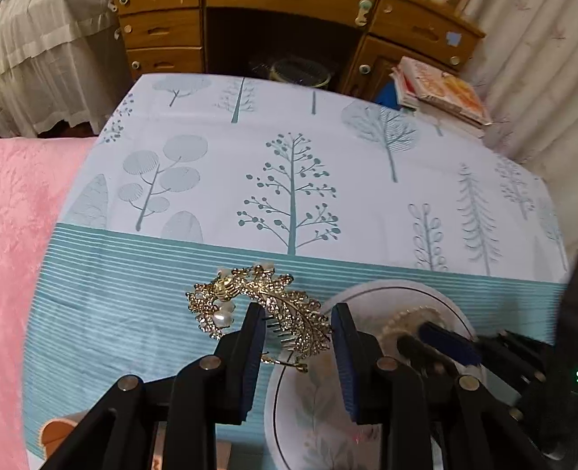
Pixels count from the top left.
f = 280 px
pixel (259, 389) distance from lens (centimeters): 16.8
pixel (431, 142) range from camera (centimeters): 28.9
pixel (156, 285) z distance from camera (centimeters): 18.6
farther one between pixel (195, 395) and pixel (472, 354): pixel (472, 354)
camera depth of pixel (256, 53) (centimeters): 90.1
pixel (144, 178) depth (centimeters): 21.9
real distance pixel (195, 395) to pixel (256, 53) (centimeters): 113.3
